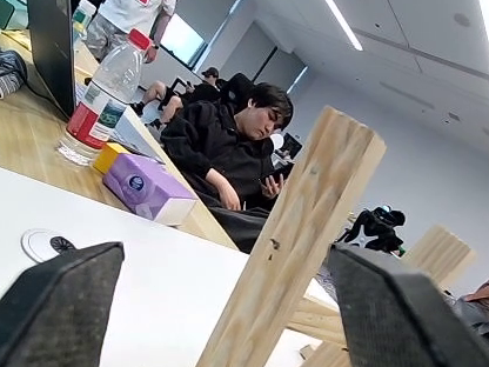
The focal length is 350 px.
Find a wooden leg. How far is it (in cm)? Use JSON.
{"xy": [332, 173], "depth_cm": 16.9}
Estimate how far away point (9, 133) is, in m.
0.520
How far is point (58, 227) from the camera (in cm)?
38.3
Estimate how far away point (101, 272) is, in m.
0.084
